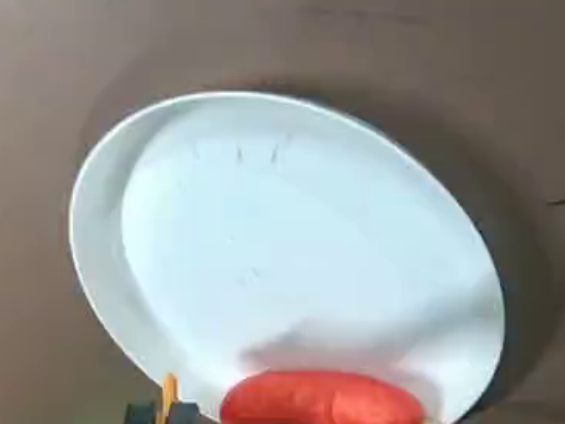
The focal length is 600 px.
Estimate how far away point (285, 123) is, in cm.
21.8
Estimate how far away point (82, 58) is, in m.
0.248
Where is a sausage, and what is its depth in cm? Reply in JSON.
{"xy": [356, 404], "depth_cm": 25.1}
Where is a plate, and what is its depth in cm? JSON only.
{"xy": [256, 232], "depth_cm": 25.2}
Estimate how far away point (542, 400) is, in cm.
24.0
